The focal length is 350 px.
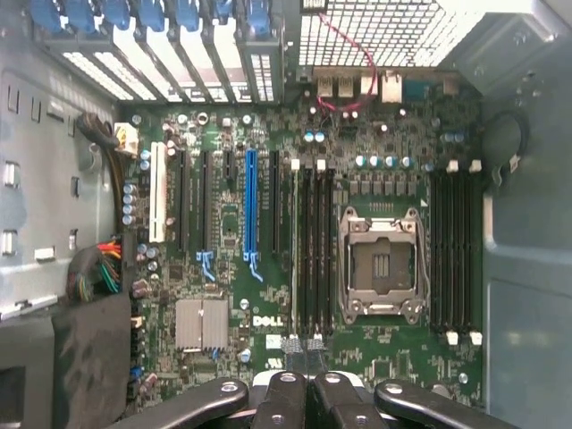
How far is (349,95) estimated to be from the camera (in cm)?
30.3

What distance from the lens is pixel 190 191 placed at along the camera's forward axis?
1.041 ft

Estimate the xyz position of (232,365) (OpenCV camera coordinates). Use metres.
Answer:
(-0.047, 0.131, 0.313)

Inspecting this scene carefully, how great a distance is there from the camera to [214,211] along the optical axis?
1.041ft

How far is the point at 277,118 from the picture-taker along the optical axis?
1.050 feet

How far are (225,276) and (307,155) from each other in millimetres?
131

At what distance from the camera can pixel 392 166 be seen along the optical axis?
0.317 metres

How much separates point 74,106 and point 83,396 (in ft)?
0.659

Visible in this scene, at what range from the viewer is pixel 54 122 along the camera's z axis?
235 millimetres

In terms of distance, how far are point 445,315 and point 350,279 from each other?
9.0 centimetres

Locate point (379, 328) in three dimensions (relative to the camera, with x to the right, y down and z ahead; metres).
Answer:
(0.084, 0.098, 0.314)

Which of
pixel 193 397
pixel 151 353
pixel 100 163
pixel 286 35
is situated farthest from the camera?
pixel 151 353

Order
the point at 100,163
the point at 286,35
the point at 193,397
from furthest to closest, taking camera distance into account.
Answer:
the point at 100,163
the point at 286,35
the point at 193,397

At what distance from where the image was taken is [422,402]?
8.1 centimetres

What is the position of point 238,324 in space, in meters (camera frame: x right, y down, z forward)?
(-0.042, 0.095, 0.314)

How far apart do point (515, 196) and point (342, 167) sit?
140 millimetres

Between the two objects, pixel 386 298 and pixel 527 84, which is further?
pixel 386 298

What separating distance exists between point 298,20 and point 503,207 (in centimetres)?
22.2

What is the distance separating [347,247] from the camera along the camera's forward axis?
0.313 meters

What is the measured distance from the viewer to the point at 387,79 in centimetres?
29.0

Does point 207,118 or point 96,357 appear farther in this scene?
point 207,118

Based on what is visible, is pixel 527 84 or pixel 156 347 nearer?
pixel 527 84

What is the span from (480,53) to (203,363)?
0.329 m
